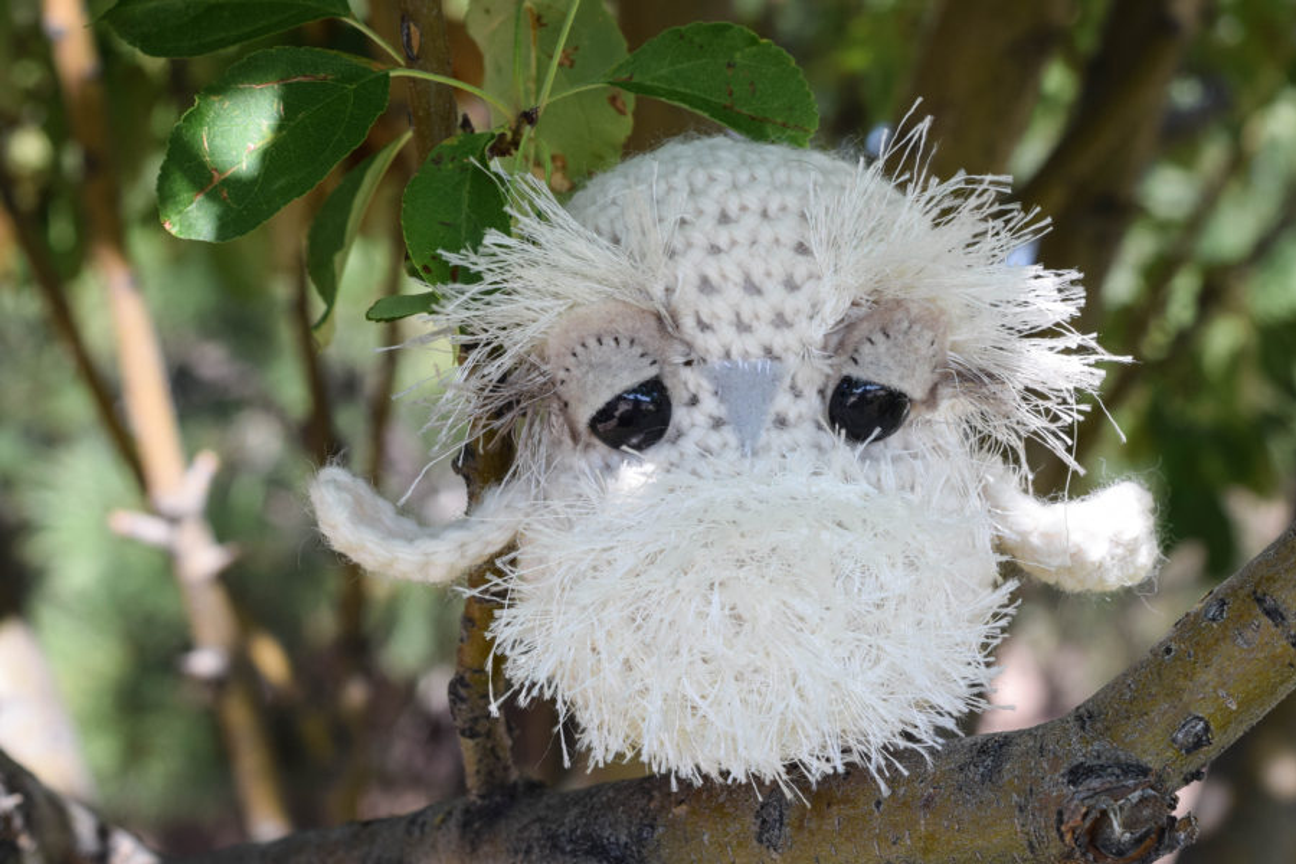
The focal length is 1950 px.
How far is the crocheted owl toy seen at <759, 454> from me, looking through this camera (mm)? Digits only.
267
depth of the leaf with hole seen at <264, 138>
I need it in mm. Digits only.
266
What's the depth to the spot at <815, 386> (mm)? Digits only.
274
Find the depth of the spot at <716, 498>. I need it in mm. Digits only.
256
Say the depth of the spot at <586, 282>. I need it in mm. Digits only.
268
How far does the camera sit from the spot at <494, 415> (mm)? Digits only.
288
